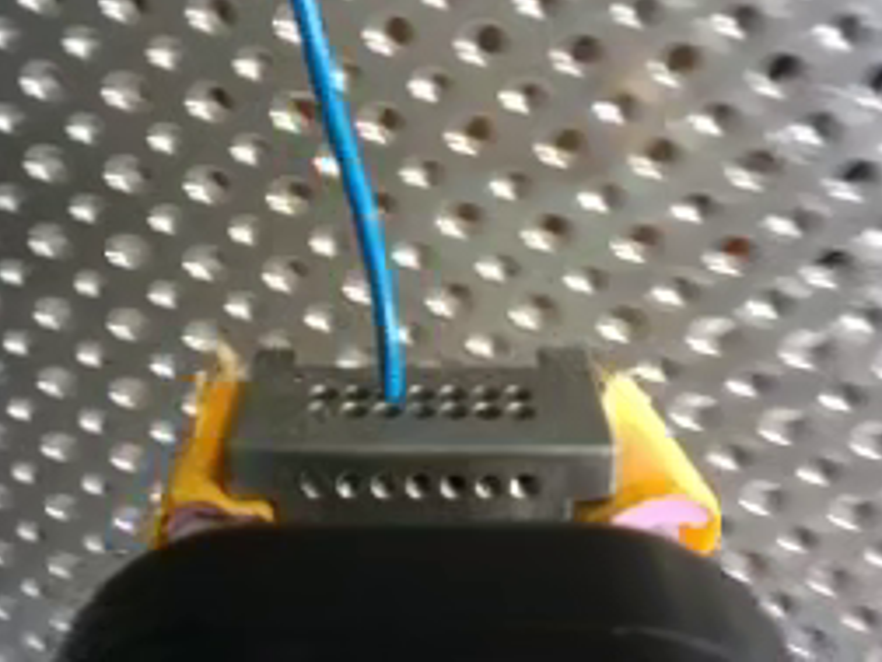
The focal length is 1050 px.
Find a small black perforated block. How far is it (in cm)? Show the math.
Position in the image: (495, 450)
Edge pixels: (229, 437), (610, 437)
Size in the image = 610 − 229 = 381 px
True size ≈ 4.3 cm
Depth = focal length × true size ÷ size in the image = 1050 × 4.3 ÷ 381 = 11.9 cm
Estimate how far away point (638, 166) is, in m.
0.226
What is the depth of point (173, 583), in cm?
8.2
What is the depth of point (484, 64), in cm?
22.3
